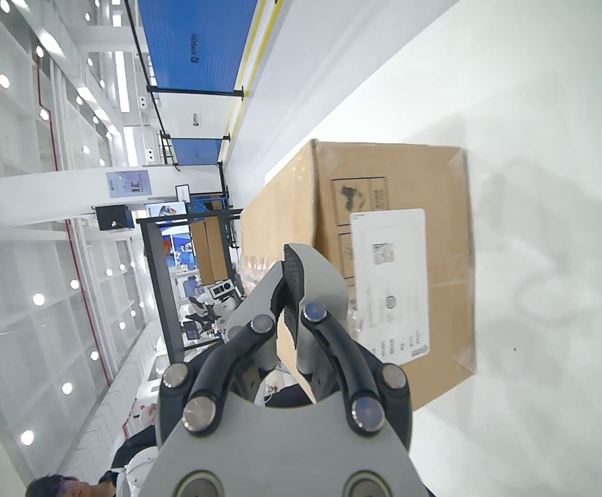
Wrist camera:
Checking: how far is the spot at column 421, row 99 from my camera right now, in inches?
9.1

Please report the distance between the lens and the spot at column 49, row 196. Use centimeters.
306.3

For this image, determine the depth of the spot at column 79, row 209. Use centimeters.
321.0

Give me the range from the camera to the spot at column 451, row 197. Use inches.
8.1

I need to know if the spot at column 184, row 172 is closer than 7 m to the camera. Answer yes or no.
Yes

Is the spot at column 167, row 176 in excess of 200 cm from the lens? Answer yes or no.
Yes

